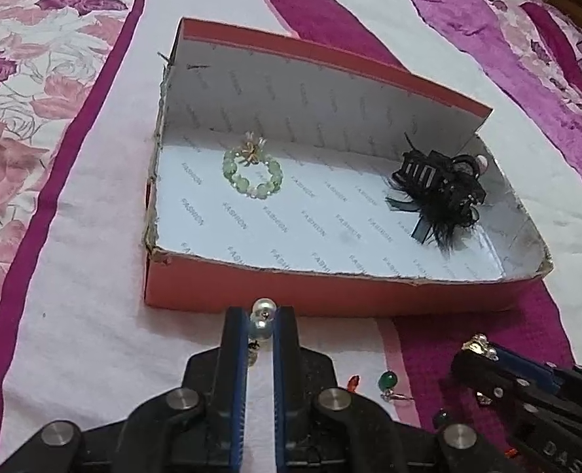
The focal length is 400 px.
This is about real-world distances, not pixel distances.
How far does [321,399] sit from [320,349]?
12.8 centimetres

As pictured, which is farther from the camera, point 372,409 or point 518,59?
point 518,59

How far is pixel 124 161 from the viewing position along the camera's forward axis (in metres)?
0.244

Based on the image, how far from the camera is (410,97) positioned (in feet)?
0.983

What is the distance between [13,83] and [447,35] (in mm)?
995

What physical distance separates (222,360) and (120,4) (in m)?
0.498

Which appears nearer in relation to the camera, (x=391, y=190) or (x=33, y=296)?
(x=33, y=296)

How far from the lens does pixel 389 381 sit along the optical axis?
7.92 inches

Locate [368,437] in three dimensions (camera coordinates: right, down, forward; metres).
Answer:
(0.015, 0.038, 0.069)

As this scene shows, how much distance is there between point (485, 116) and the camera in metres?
0.316

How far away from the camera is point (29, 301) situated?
165mm

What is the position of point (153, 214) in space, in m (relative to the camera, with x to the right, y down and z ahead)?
(-0.060, -0.010, 0.168)

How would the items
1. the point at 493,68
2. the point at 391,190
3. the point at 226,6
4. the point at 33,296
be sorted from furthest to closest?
the point at 493,68 > the point at 226,6 > the point at 391,190 > the point at 33,296

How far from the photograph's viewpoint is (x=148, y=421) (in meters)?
0.069

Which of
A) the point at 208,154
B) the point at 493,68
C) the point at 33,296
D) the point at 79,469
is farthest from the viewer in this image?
the point at 493,68

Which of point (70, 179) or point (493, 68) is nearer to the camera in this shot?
point (70, 179)

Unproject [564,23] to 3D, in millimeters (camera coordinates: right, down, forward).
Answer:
(1170, -861, 1216)

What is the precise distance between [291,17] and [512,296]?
0.498m

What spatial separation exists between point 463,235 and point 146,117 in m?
0.269

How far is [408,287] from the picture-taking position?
0.200m

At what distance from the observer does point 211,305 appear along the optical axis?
191mm

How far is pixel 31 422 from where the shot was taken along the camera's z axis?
0.131 metres

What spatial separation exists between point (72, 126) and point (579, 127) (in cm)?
96.7
